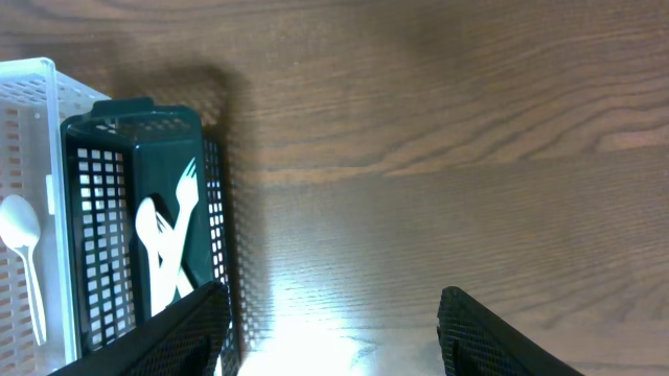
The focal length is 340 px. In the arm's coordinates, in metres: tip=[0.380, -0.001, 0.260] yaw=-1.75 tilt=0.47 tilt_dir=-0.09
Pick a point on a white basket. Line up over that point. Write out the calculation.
White basket: at (26, 178)
Spot straight below the gripper: (344, 228)
Error right in the picture ≈ -0.350 m
Error up in the picture ≈ 0.052 m
Picture right, in the arm's axes = (cos(yaw), sin(yaw)) = (cos(-1.75), sin(-1.75)) = (-0.178, -0.984)
Picture up, in the arm's axes = (-sin(yaw), cos(yaw)) = (0.984, -0.178)
Move = error right × picture right + error up × picture up = -0.350 × (-0.178, -0.984) + 0.052 × (0.984, -0.178) = (0.113, 0.335) m
Goal = tip + move = (0.380, -0.001) + (0.113, 0.335) = (0.493, 0.334) m
Distance to move = √(0.113² + 0.335²) = 0.354 m
Lined up already (within 0.02 m)? 0.354 ≥ 0.02, so no
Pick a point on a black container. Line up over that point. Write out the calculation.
Black container: at (133, 141)
Spot straight below the gripper: (344, 228)
Error right in the picture ≈ -0.225 m
Error up in the picture ≈ 0.091 m
Picture right, in the arm's axes = (cos(yaw), sin(yaw)) = (cos(-1.75), sin(-1.75)) = (-0.178, -0.984)
Picture up, in the arm's axes = (-sin(yaw), cos(yaw)) = (0.984, -0.178)
Move = error right × picture right + error up × picture up = -0.225 × (-0.178, -0.984) + 0.091 × (0.984, -0.178) = (0.130, 0.205) m
Goal = tip + move = (0.380, -0.001) + (0.130, 0.205) = (0.510, 0.204) m
Distance to move = √(0.130² + 0.205²) = 0.243 m
Lined up already (within 0.02 m)? 0.243 ≥ 0.02, so no
